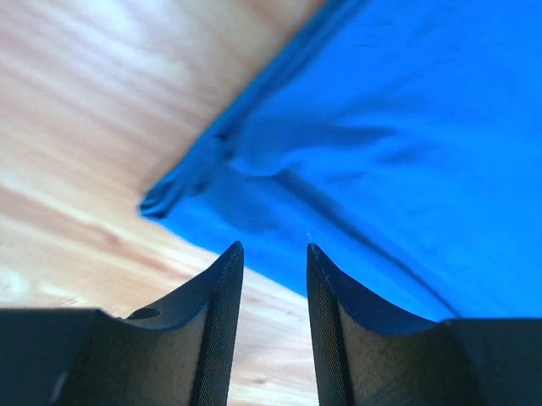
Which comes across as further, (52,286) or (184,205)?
(52,286)

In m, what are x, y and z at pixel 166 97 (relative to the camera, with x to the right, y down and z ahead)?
(-0.045, -0.044, 0.135)

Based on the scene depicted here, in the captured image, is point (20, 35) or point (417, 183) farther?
point (417, 183)

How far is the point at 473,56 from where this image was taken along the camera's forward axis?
130 mm

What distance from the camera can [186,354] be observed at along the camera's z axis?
0.054 metres

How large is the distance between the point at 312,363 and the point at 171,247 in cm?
23.6

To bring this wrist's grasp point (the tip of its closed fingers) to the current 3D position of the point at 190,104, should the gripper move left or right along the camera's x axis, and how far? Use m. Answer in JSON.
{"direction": "left", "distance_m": 0.035}

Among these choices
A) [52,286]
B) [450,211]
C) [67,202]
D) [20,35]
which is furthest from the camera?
[52,286]

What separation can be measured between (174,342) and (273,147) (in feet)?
0.372

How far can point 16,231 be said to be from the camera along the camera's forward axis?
0.178 meters

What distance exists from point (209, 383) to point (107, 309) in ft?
0.665

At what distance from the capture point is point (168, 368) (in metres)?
0.052

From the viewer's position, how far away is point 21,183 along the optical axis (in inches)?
6.16

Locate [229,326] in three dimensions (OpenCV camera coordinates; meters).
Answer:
(-0.015, 0.037, 0.101)

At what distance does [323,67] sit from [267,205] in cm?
7.8

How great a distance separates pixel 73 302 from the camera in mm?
230

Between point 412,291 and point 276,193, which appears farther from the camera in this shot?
point 412,291

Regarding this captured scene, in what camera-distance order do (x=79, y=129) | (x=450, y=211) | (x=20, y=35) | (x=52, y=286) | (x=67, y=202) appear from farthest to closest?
(x=52, y=286)
(x=450, y=211)
(x=67, y=202)
(x=79, y=129)
(x=20, y=35)

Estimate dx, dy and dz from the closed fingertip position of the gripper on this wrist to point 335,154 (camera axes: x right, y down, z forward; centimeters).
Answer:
(2.9, -4.5, 0.7)

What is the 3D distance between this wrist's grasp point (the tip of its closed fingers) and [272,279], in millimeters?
90

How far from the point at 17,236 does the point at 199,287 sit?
0.150m

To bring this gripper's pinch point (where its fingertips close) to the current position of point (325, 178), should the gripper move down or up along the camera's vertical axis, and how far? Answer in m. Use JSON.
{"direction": "up", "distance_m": 0.034}

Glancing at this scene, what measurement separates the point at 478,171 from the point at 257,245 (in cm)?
13.0

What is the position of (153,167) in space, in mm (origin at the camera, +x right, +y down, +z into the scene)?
(-59, -18, 158)

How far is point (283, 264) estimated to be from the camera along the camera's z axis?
0.219 metres

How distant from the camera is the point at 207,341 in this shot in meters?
0.068

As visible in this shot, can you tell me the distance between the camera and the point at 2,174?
0.152m
